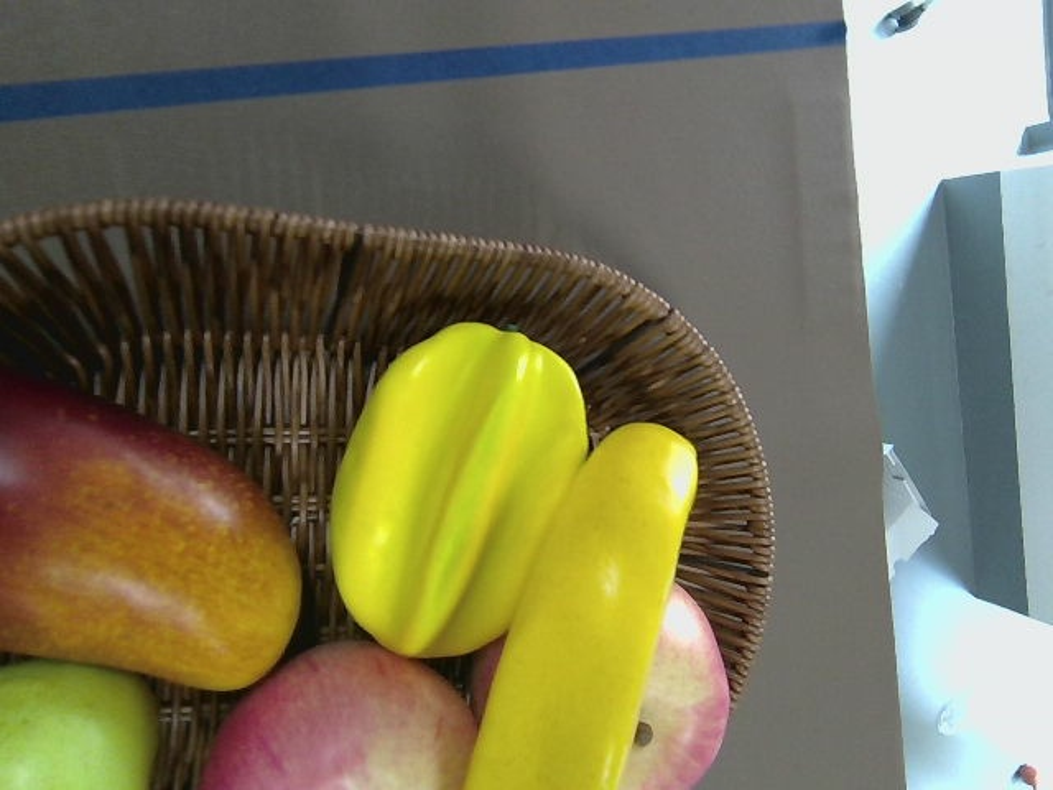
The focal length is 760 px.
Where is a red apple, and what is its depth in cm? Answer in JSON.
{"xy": [352, 715], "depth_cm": 20.6}
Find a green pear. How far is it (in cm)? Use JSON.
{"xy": [78, 723], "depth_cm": 18.7}
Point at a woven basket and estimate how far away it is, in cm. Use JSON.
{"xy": [247, 328], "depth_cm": 23.9}
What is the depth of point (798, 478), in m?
0.346
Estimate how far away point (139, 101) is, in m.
0.229
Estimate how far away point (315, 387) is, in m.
0.253
